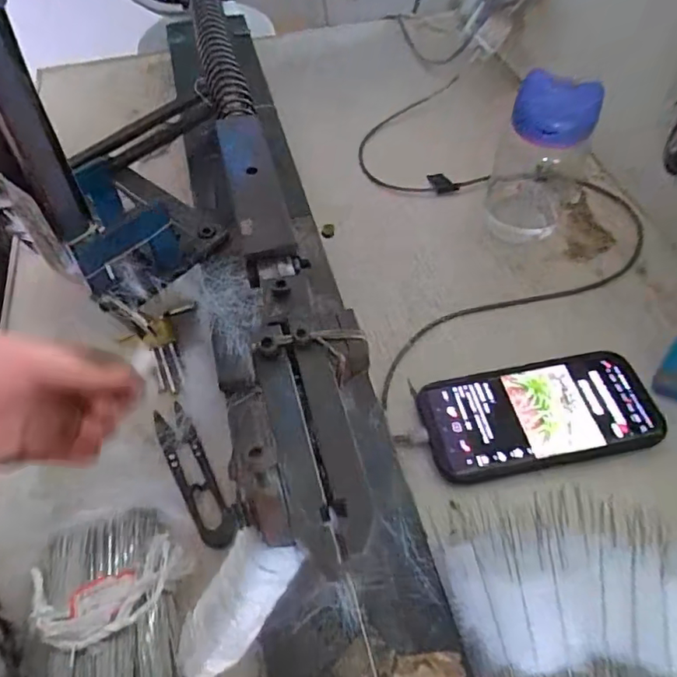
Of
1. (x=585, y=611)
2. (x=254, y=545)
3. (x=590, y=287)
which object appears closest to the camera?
(x=254, y=545)

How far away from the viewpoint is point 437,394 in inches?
15.93

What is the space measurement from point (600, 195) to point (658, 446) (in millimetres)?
295

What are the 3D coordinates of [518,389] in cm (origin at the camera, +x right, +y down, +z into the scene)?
(13.8, 3.9, 40.4)

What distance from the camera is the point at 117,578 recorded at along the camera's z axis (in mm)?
310

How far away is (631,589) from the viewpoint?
0.811ft

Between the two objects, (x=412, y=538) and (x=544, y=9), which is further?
(x=544, y=9)

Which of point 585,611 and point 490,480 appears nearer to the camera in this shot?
point 585,611

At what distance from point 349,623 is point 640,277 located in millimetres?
394

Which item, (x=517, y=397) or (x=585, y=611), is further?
(x=517, y=397)

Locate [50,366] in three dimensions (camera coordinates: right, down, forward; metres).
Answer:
(-0.151, 0.015, 0.278)

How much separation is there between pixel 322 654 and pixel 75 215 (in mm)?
292

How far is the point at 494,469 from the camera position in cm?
36.9

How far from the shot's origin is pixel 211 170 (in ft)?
1.711

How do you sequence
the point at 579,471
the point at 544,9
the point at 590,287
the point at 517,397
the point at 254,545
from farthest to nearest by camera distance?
the point at 544,9
the point at 590,287
the point at 517,397
the point at 579,471
the point at 254,545

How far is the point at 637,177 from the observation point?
0.529 meters

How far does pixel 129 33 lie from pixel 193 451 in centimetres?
95.4

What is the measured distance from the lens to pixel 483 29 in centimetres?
65.4

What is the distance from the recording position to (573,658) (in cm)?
23.9

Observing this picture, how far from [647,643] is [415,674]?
0.358ft

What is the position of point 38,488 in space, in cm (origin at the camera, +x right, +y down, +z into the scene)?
(-20.8, 10.4, 36.6)

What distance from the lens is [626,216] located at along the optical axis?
539 millimetres

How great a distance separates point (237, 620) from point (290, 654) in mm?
64
